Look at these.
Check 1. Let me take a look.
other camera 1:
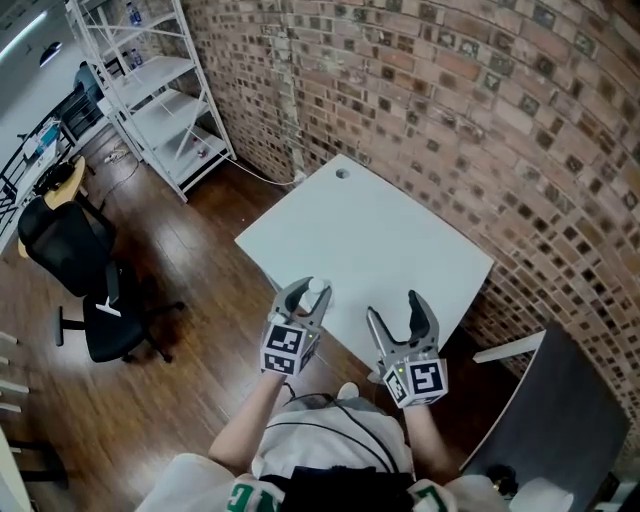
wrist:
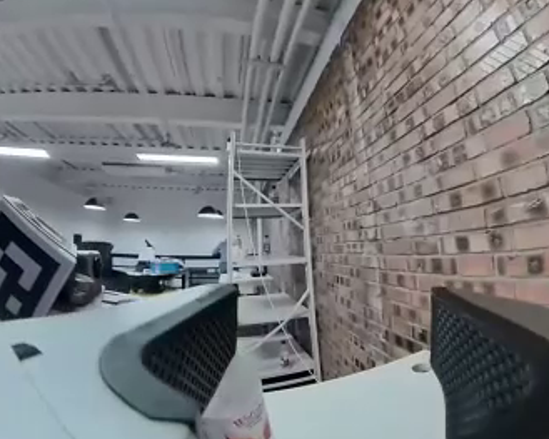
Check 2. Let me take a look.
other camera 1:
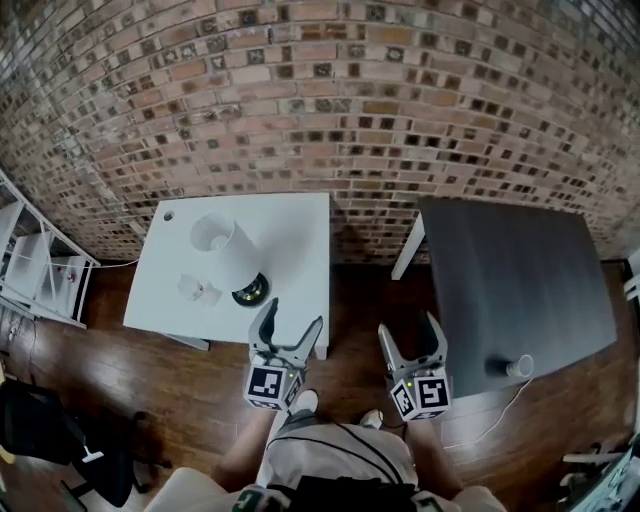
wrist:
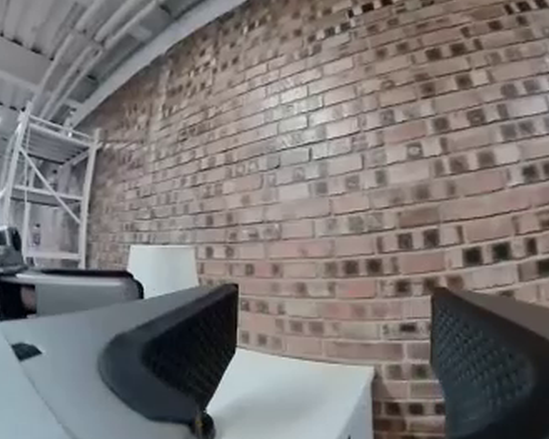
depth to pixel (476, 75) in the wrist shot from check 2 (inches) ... 19.0
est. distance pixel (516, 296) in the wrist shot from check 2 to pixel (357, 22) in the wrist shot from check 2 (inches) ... 39.9
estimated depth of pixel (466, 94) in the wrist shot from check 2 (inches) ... 19.9
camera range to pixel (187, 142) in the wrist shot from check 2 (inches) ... 45.7
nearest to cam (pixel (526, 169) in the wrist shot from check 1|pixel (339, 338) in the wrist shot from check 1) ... pixel (526, 169) in the wrist shot from check 1
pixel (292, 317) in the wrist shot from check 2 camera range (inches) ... 31.8
